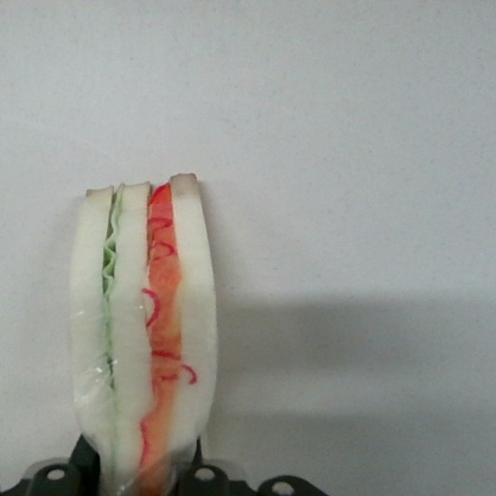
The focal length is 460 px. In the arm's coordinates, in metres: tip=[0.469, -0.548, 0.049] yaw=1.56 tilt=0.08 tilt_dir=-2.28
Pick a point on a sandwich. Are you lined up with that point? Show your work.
Sandwich: at (145, 320)
Where the gripper would land: (147, 438)
Gap right in the image ~ 0.003 m
Gap up in the image ~ 0.046 m
Image right, in the arm's axes = (cos(yaw), sin(yaw)) = (cos(1.56), sin(1.56)) = (0.011, 1.000)
Image up, in the arm's axes = (-sin(yaw), cos(yaw)) = (-1.000, 0.011)
Move = gap right * image right + gap up * image up = 0.003 * (0.011, 1.000) + 0.046 * (-1.000, 0.011) = (-0.046, 0.004) m
Target = tip + move = (0.469, -0.548) + (-0.046, 0.004) = (0.423, -0.544) m
Length of the move = sqrt((-0.046)**2 + 0.004**2) = 0.046 m
Lined up (within 0.02 m)? 0.046 >= 0.02, so no
